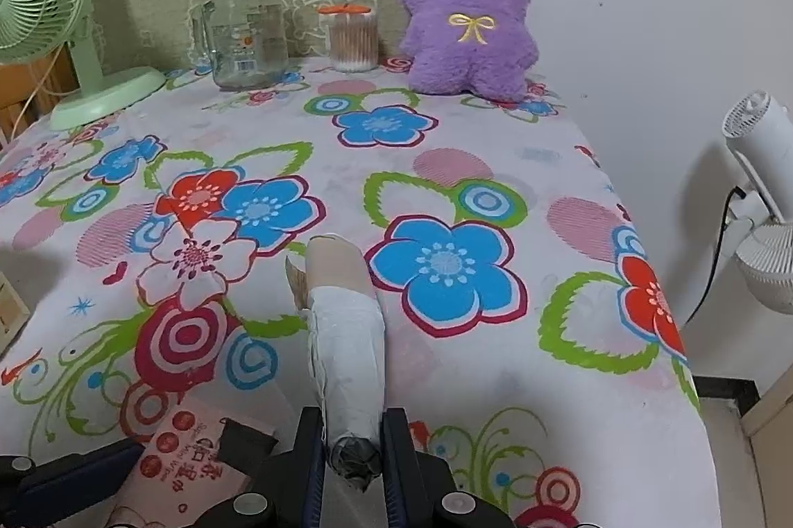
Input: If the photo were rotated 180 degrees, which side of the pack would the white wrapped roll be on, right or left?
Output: left
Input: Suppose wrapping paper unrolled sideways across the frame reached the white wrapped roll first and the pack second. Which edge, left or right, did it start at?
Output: right
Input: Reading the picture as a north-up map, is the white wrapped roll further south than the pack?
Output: no
